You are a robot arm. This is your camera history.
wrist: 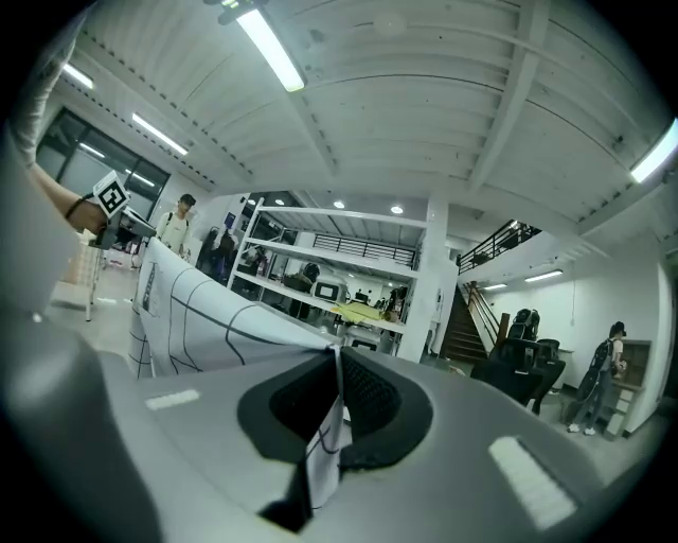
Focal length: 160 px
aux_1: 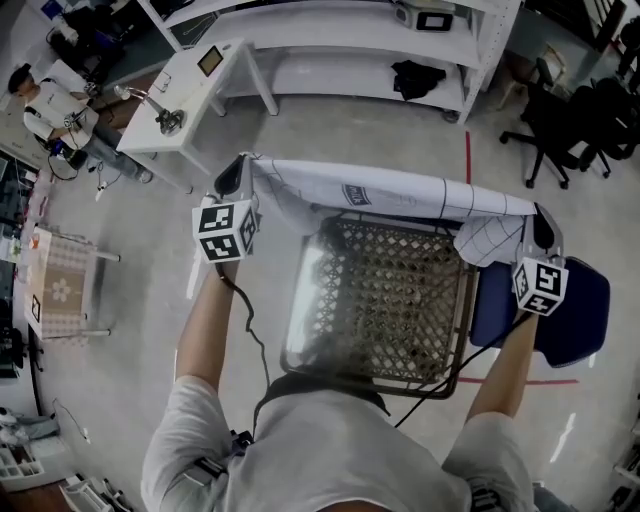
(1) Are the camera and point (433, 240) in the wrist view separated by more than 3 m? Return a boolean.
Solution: false
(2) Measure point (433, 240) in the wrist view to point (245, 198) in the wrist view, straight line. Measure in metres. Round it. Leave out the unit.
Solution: 5.8
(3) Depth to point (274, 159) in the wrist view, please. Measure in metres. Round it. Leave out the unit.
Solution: 2.3
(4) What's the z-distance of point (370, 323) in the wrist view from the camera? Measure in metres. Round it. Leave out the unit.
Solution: 1.2
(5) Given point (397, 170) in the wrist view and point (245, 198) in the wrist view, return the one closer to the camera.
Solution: point (397, 170) in the wrist view
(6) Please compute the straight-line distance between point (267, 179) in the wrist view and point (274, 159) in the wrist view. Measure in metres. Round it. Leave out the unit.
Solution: 0.6
